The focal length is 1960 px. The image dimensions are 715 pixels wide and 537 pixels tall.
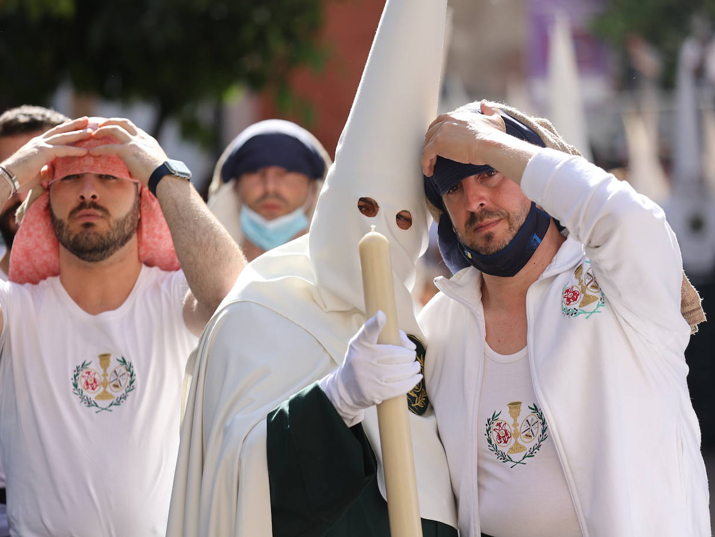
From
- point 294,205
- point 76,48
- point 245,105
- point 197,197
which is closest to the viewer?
point 197,197

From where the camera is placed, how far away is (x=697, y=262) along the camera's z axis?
56.5 feet

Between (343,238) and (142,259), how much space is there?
1745mm

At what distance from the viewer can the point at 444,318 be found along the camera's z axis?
639 cm

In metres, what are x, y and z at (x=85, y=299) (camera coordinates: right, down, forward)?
(-0.97, 0.11, 7.00)

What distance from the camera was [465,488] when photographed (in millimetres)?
5622

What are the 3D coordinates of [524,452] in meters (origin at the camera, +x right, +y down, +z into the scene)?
(0.47, 0.52, 5.54)

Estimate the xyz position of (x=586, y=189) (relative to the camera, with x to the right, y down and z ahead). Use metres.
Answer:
(0.60, -0.21, 5.12)

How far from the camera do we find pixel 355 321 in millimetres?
5863

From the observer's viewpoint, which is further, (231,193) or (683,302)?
(231,193)

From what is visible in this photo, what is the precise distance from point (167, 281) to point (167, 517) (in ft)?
4.48

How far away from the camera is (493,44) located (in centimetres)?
3329

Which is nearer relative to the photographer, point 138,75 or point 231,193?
point 231,193

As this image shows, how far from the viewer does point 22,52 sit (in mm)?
14641

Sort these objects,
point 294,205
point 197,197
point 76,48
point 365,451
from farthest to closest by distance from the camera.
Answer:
1. point 76,48
2. point 294,205
3. point 197,197
4. point 365,451

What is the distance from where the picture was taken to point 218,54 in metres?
15.7

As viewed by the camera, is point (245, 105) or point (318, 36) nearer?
point (318, 36)

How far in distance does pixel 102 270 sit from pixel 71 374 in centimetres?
48

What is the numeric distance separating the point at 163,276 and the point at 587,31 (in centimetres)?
2565

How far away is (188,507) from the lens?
546 cm

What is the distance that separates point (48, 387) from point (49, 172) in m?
0.83

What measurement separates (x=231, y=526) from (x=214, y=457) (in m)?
0.20

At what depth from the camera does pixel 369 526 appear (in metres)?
5.45
